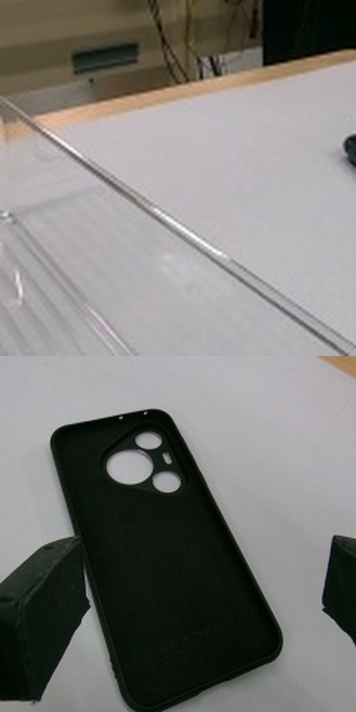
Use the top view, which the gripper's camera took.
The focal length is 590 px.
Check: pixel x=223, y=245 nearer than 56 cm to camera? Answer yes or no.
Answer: Yes
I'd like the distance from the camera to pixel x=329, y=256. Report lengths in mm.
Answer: 317 mm
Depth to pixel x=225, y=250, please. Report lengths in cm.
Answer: 32.0 cm
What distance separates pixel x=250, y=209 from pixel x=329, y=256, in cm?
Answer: 6.1 cm
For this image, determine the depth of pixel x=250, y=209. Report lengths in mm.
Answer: 362 mm
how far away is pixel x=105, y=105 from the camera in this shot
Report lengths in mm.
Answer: 594 mm
